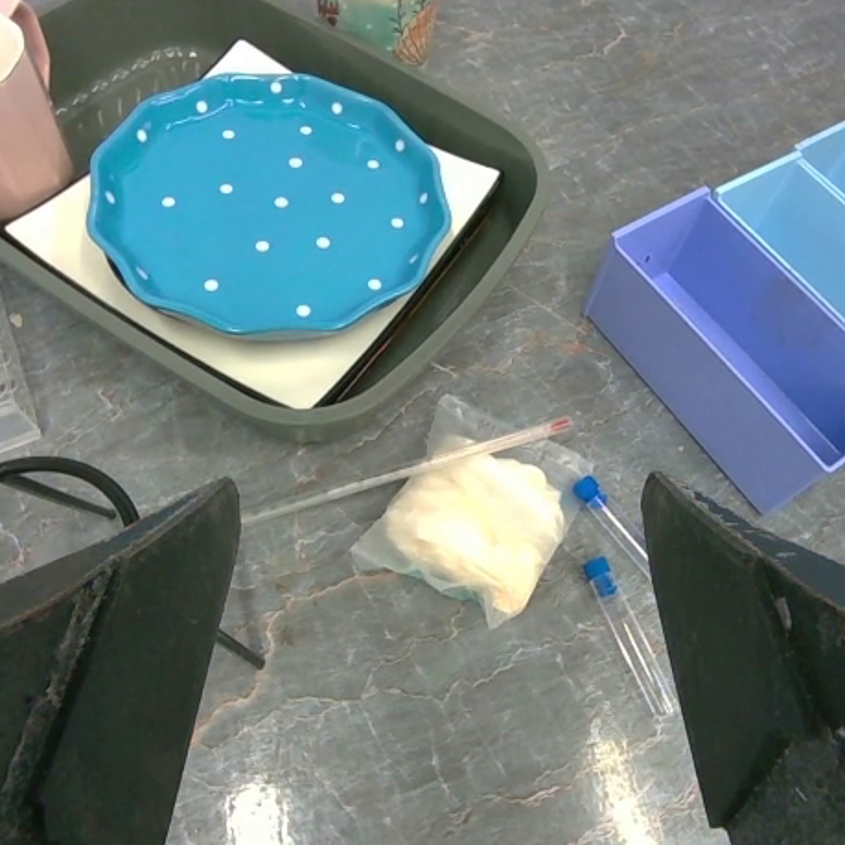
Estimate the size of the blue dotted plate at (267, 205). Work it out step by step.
True size: about 19.3 cm
Opposite edges: (91, 207), (446, 207)
Apparent size = 446 - 91 = 355 px
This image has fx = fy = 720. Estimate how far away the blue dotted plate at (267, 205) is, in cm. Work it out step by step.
Distance from the camera = focal length * true size / apparent size = 720 * 19.3 / 355 = 39.1 cm
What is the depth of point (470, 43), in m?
0.58
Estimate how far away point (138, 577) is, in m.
0.10
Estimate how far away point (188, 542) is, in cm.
12.0
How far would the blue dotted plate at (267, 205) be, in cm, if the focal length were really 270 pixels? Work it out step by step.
Distance from the camera = focal length * true size / apparent size = 270 * 19.3 / 355 = 14.7 cm
